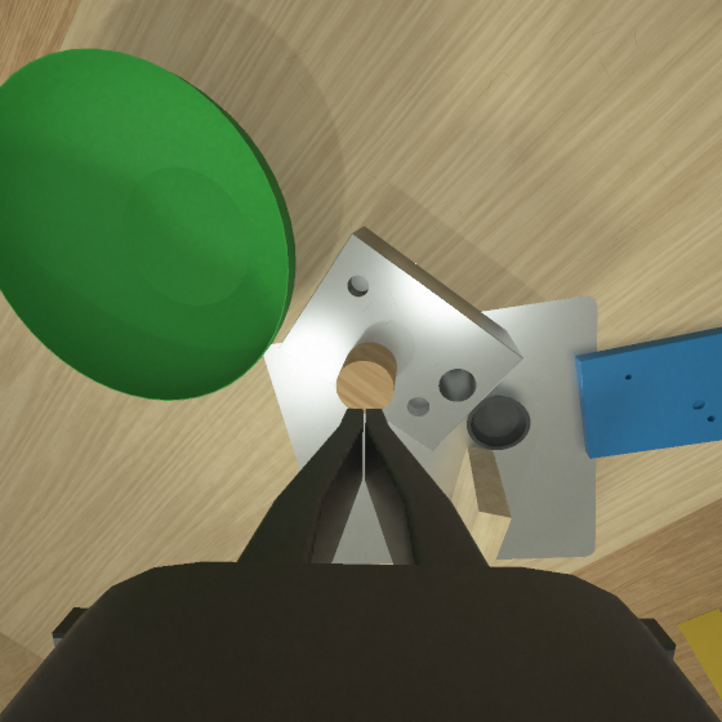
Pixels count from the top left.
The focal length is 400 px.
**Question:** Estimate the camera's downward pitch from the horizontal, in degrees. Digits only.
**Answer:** 66

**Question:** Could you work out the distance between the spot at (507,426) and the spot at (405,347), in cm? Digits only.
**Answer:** 16

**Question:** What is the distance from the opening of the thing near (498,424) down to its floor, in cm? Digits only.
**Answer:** 1

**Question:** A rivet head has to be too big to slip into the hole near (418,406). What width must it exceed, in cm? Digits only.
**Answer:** 2

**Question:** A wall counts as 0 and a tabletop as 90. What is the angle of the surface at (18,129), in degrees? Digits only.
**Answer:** 15

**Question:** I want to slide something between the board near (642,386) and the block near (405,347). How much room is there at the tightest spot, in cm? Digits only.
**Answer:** 7

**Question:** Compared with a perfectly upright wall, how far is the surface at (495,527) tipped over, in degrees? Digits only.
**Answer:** 90

